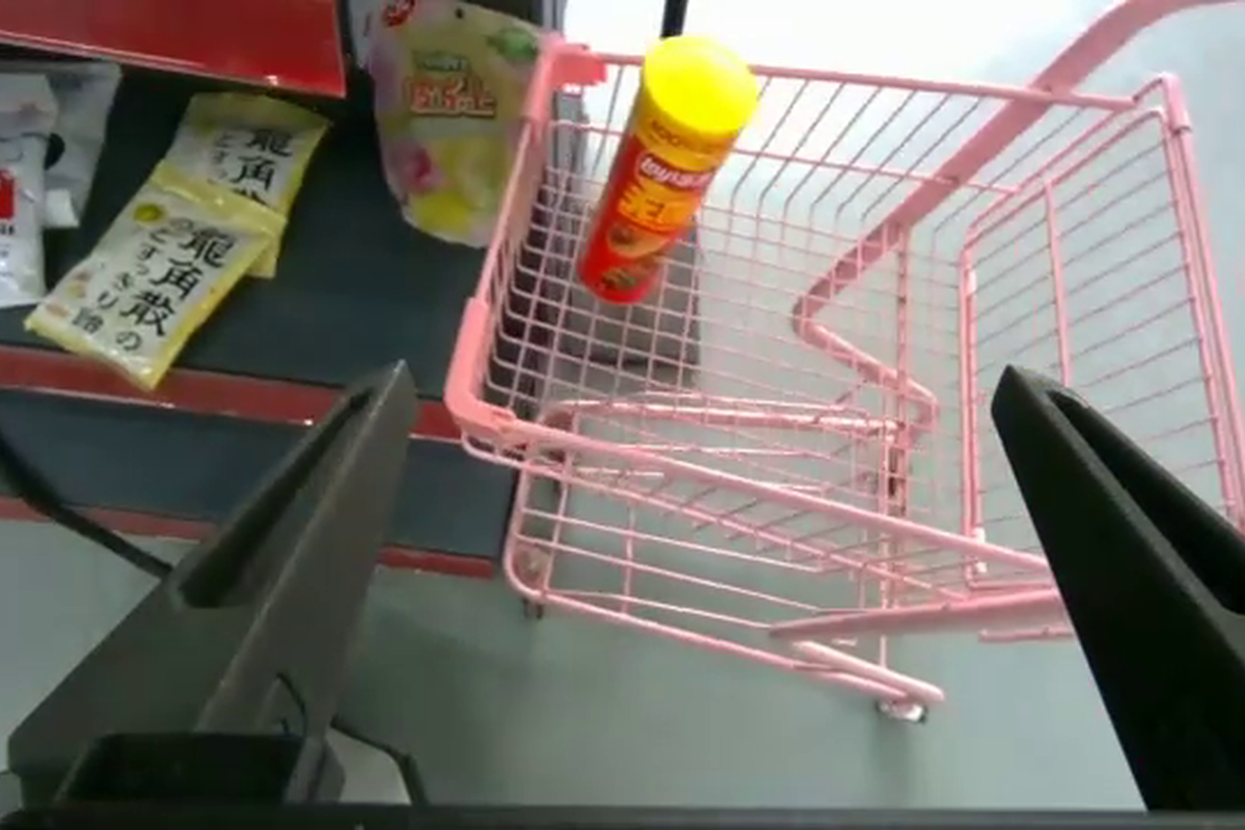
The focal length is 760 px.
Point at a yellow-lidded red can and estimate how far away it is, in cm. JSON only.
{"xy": [699, 88], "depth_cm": 42.8}
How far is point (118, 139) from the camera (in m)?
0.722
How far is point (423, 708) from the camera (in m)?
1.053
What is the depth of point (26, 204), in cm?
64.7
